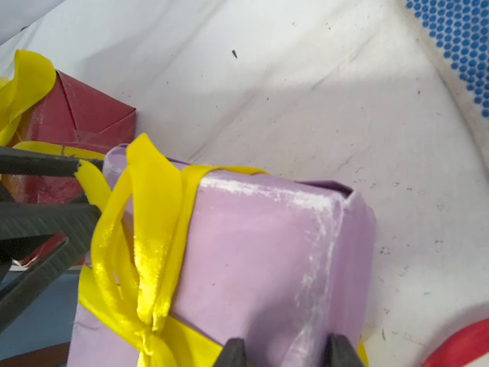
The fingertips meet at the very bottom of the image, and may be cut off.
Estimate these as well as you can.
How far forward, along the gripper's axis, is the dark red box at <83, 121> from the tips of the jaws? Tell me briefly.
Answer: About 15.6 centimetres along the axis.
Estimate the gripper-frame move that brings the fingertips to the lilac gift box at <257, 251>. Tell me briefly.
Answer: 1.0 centimetres left, 2.7 centimetres up and 1.6 centimetres forward.
How far left or right should I steer the arm to line up with the dark red box at <83, 121>? Tell me briefly.
Answer: Estimate: 15.9 centimetres left.
